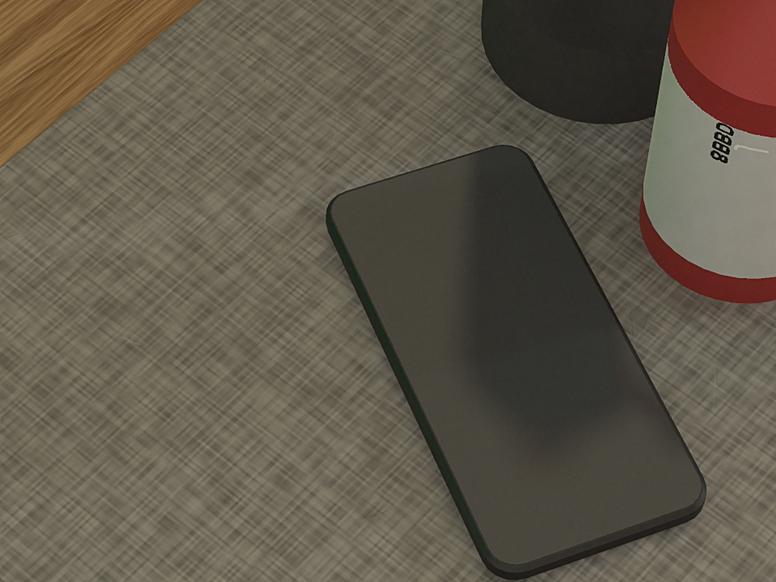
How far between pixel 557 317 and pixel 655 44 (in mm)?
104

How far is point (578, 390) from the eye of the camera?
0.782 meters

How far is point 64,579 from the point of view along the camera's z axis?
74.9 centimetres

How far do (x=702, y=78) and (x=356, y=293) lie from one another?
14.8 centimetres

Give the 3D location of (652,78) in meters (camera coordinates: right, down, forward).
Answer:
(0.094, -0.075, 0.840)

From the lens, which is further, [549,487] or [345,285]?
[345,285]

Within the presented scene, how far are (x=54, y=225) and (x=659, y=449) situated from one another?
225 millimetres

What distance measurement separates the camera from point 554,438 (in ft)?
2.532

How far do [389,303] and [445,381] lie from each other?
36 mm

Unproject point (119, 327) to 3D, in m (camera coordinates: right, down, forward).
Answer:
(-0.091, 0.012, 0.804)

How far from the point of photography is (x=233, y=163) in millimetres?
844

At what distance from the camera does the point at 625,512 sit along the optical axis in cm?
75.6

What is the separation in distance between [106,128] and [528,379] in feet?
0.606

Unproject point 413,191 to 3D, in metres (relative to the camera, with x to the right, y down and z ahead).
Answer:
(0.009, -0.035, 0.828)

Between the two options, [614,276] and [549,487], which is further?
[614,276]

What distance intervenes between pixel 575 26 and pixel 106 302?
18.7cm

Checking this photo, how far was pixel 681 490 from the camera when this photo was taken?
2.498 feet

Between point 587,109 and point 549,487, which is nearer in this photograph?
point 549,487

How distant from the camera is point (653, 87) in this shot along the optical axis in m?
0.845

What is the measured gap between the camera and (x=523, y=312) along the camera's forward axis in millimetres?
800

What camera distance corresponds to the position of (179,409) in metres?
0.786
